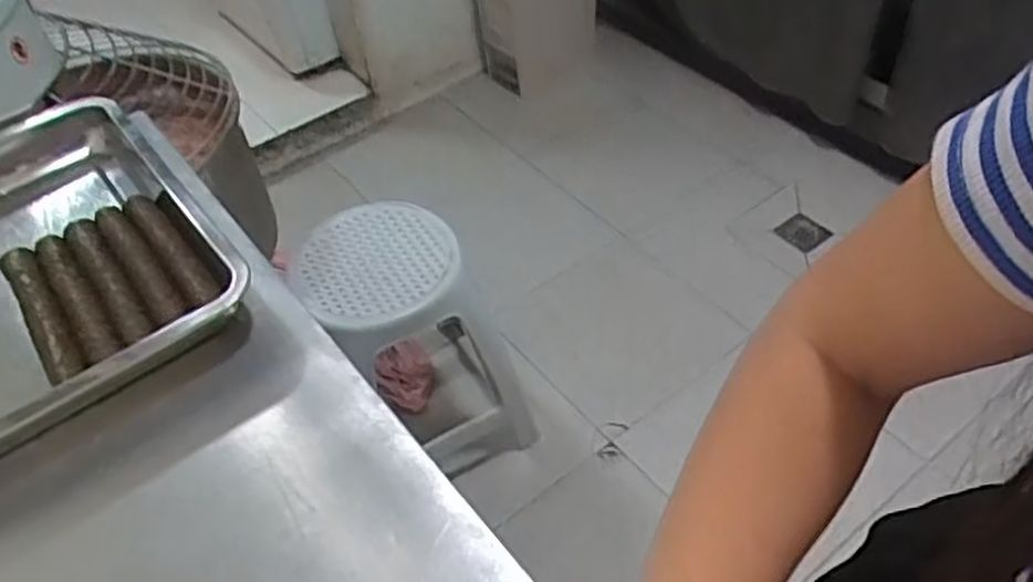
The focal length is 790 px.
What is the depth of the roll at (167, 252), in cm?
70.5
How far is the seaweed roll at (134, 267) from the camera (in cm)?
69.4
